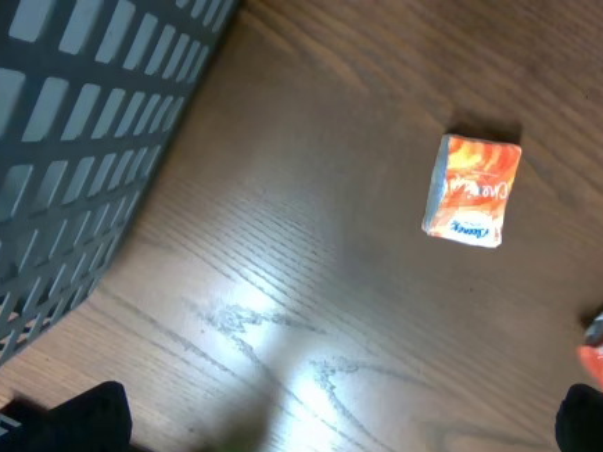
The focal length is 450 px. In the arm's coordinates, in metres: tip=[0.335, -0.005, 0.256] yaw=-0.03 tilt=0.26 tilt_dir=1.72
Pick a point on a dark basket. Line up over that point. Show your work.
Dark basket: pixel (20, 125)
Spot straight below the gripper: (354, 224)
Error right in the image ≈ -0.119 m
Error up in the image ≈ 0.062 m
Image right, in the arm's axes = (cos(yaw), sin(yaw)) = (cos(-0.03), sin(-0.03)) = (1.000, -0.030)
Image up, in the arm's axes = (-sin(yaw), cos(yaw)) = (0.030, 1.000)
Move = error right × image right + error up × image up = -0.119 × (1.000, -0.030) + 0.062 × (0.030, 1.000) = (-0.117, 0.066) m
Target = tip + move = (0.335, -0.005) + (-0.117, 0.066) = (0.218, 0.061) m
Distance to move = √((-0.117)² + 0.066²) = 0.134 m
Already lined up (within 0.02 m)? 0.134 ≥ 0.02, so no
